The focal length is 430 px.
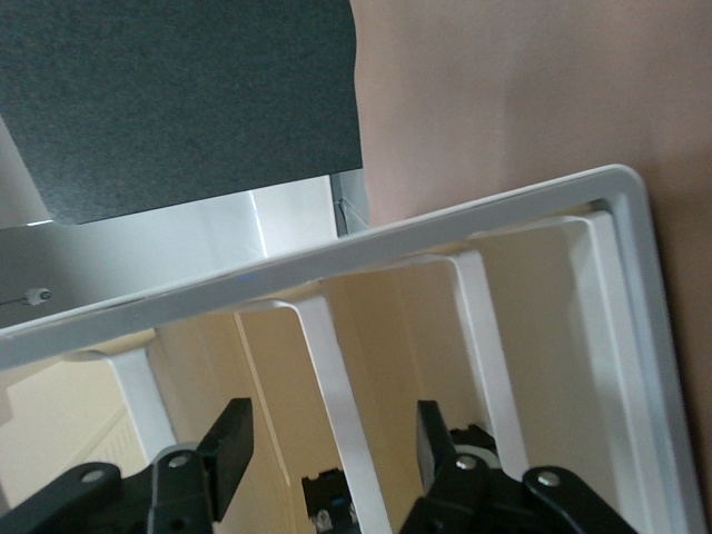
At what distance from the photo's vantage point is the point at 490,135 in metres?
0.304

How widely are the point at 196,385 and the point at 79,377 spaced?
0.069 metres

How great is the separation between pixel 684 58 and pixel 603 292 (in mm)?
99

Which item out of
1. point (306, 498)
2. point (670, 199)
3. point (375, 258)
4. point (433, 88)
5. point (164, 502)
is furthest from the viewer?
point (433, 88)

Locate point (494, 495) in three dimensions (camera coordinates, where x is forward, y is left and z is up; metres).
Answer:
(0.107, -0.034, -0.056)

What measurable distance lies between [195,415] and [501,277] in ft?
0.606

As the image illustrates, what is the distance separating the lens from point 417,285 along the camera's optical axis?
0.234 meters

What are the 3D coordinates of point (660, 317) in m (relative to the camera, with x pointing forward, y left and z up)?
(0.195, -0.137, -0.021)

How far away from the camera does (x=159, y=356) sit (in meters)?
0.162

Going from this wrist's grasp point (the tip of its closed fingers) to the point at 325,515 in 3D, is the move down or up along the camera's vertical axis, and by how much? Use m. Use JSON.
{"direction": "down", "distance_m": 0.054}

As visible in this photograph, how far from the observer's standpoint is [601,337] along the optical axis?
0.209 m

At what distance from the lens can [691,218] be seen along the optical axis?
179mm

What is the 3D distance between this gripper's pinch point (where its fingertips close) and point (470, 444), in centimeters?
8.0

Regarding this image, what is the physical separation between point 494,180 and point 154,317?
0.250 m

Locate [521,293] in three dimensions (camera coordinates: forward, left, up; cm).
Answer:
(25.4, -9.5, -1.3)

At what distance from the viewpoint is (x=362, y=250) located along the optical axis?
0.534 ft

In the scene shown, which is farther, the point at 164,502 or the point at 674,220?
the point at 674,220

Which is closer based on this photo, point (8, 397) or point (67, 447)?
point (8, 397)

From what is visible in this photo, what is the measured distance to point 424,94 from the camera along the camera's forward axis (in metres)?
0.386

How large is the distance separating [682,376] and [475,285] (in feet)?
0.375

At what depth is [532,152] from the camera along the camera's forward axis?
265 mm

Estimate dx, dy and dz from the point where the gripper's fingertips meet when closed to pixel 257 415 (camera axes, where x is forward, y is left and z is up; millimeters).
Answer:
(291, 98, -90)

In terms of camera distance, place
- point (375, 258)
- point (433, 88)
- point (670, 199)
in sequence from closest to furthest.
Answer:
point (375, 258), point (670, 199), point (433, 88)

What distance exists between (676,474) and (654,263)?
0.102 m

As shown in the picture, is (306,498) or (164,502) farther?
(306,498)

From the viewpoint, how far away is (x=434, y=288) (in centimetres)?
21.0

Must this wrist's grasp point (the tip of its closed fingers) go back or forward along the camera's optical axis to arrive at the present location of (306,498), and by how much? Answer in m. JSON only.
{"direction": "forward", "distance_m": 0.047}
